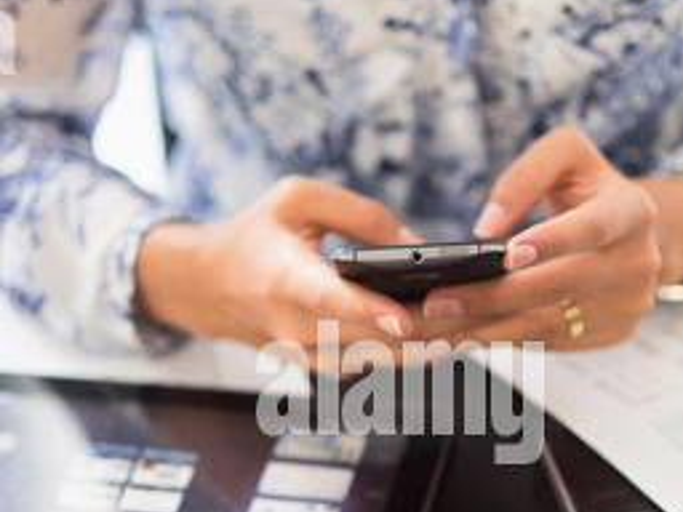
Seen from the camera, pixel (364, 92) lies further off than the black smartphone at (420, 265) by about 207 mm.
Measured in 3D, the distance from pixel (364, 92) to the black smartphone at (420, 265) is 231 mm.
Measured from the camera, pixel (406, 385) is 875 mm away.
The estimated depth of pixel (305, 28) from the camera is 960 mm.
